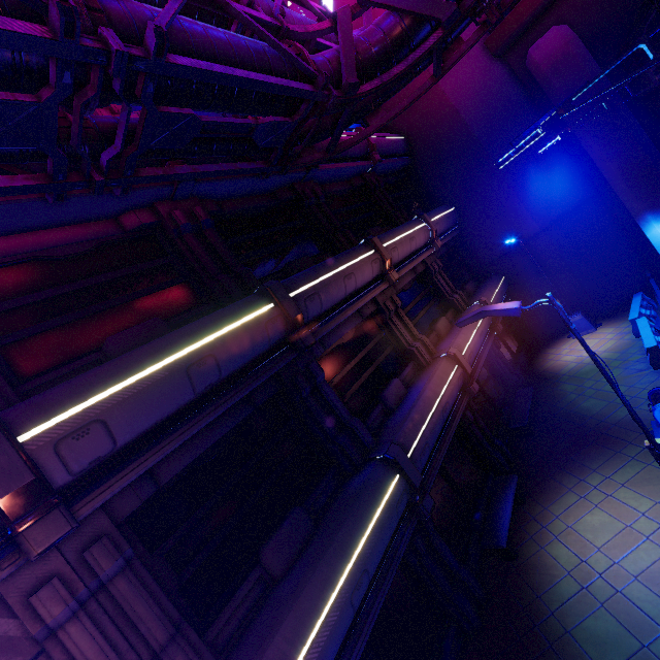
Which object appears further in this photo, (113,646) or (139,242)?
(139,242)

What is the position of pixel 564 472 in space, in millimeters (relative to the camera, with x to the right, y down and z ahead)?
(7115, 4332, 10008)

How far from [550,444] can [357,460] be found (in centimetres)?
794

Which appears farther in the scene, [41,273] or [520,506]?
[520,506]

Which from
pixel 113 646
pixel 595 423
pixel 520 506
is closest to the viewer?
pixel 113 646

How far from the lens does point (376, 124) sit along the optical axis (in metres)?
10.9

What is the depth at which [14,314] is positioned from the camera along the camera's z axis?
17.9 ft

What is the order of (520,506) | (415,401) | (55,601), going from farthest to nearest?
(520,506) > (415,401) > (55,601)

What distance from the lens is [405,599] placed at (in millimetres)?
7570

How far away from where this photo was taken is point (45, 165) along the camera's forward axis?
5742mm

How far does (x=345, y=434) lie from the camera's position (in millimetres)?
7949

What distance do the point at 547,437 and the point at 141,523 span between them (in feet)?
41.2

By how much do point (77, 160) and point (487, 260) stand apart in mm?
18367

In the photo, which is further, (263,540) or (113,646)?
(263,540)

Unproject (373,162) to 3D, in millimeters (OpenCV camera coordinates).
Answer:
(1961, -7498, 14766)

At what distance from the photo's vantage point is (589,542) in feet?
25.8

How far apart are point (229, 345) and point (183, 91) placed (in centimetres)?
452

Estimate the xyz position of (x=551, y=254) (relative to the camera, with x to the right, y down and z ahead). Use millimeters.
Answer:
(11196, -3836, 16703)

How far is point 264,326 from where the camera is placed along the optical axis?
684 cm

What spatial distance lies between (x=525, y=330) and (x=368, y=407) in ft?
45.9

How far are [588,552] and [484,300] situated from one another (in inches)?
378

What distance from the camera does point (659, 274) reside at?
52.3ft

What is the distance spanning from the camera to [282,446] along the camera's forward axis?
734cm
